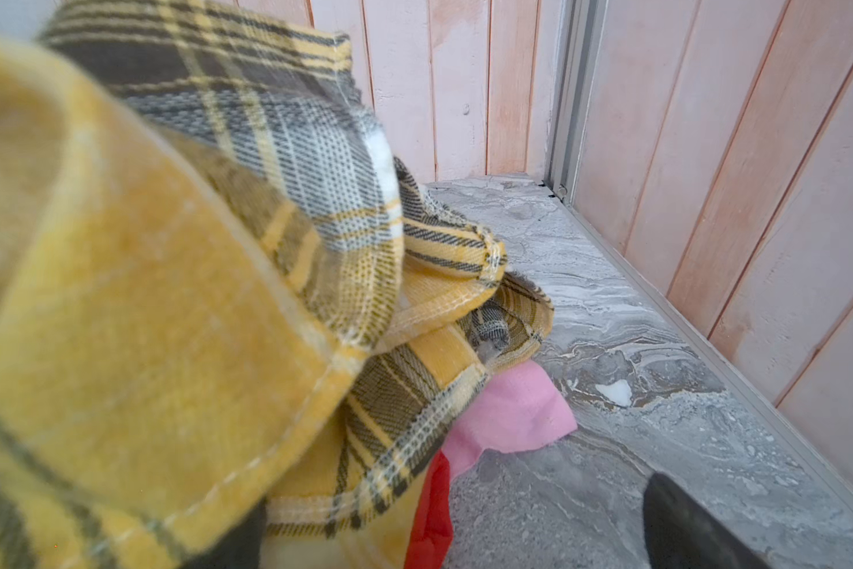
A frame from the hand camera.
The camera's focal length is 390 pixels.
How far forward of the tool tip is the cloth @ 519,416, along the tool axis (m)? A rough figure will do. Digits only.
0.10
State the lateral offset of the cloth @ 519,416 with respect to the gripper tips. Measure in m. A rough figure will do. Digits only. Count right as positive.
0.04
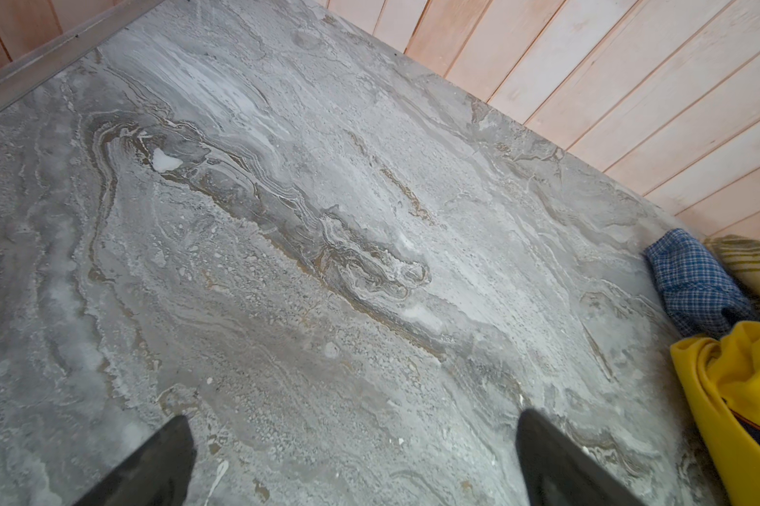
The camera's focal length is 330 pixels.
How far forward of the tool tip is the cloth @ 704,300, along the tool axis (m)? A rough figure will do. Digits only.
0.21
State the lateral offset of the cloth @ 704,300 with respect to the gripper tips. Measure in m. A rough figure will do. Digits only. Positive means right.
0.36
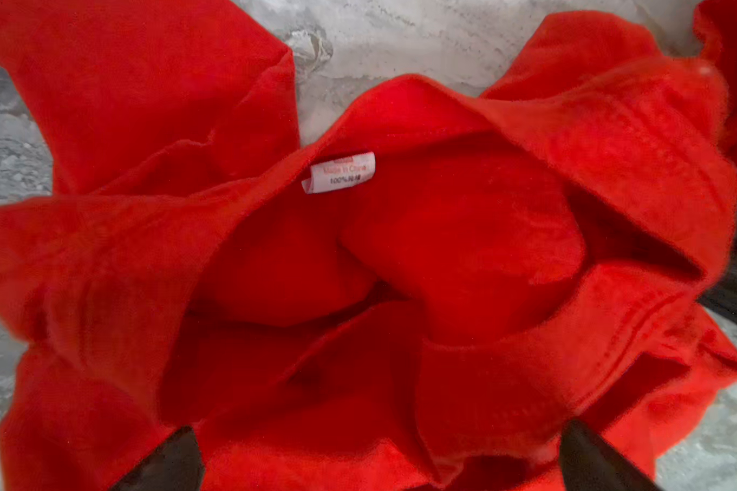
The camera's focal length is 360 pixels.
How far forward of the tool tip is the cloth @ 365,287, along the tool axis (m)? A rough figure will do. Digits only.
0.05
